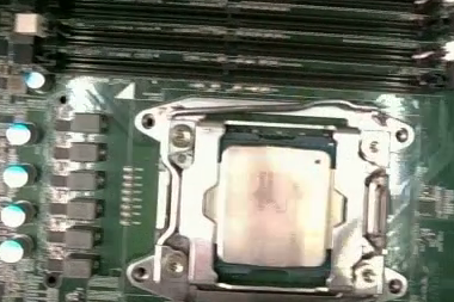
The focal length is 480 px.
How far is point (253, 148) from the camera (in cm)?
16.8
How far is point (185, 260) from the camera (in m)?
0.167
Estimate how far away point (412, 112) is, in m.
0.177
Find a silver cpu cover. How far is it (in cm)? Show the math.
Pixel: (293, 205)
Opposite edges: (159, 197), (387, 208)
Apparent span = √((387 - 159)² + (208 - 197)²) = 228 px
True span ≈ 8.2 cm
Depth = focal length × true span / apparent span = 480 × 8.2 / 228 = 17.3 cm
